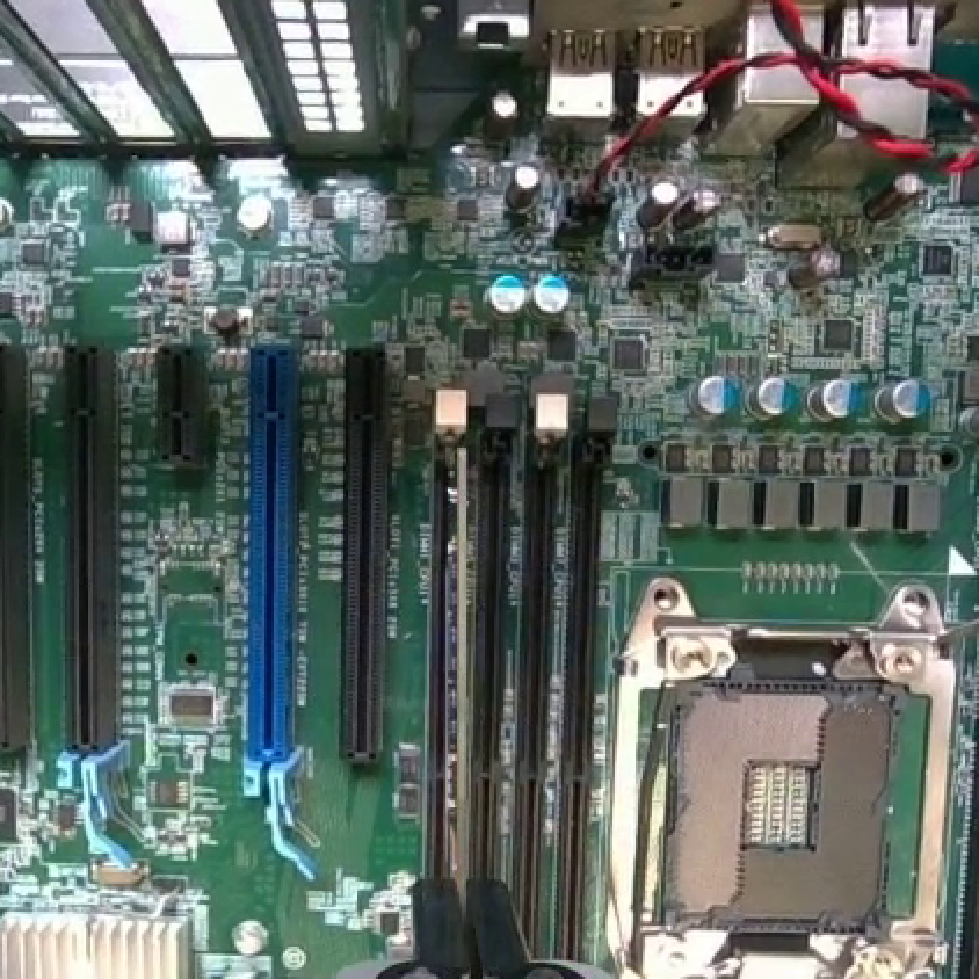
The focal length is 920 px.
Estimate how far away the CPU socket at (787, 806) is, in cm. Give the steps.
Actual span ~ 7.8 cm
Edges: (611, 799), (947, 813)
Span in the image = sqrt((947 - 611)**2 + (813 - 799)**2) = 336 px
Depth = focal length * actual span / span in the image = 920 * 7.8 / 336 = 21.4 cm
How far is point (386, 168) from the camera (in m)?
0.201
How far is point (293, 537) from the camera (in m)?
0.204
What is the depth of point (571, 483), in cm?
20.3
